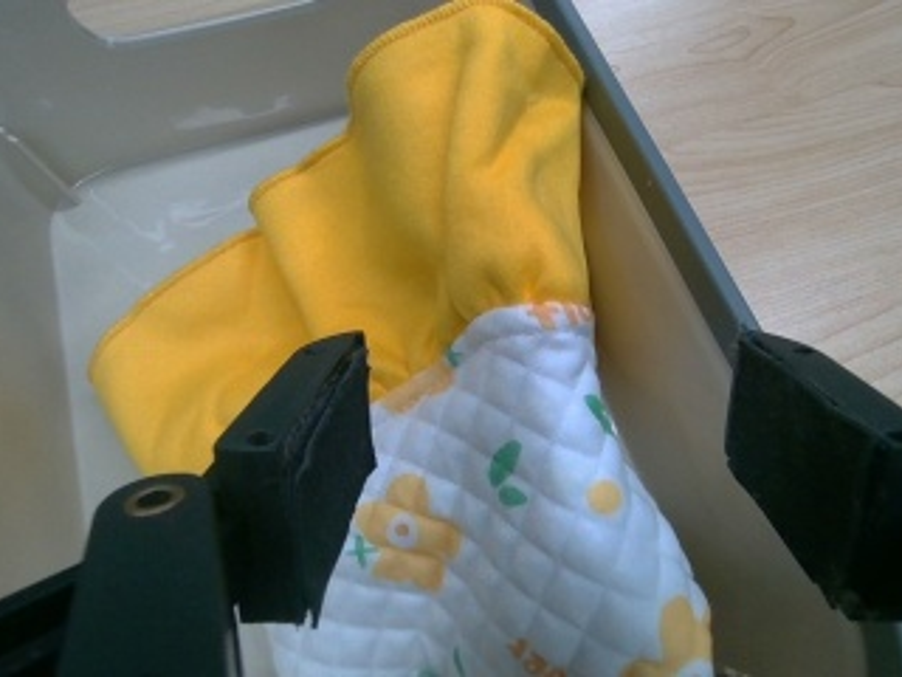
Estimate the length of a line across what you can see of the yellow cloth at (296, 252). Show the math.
True size ≈ 15.4 cm
Edges: (102, 340), (580, 124)
Apparent size = sqrt((580 - 102)^2 + (340 - 124)^2) = 525 px
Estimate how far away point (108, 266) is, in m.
0.227
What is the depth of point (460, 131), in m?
0.137
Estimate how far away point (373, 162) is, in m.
0.155
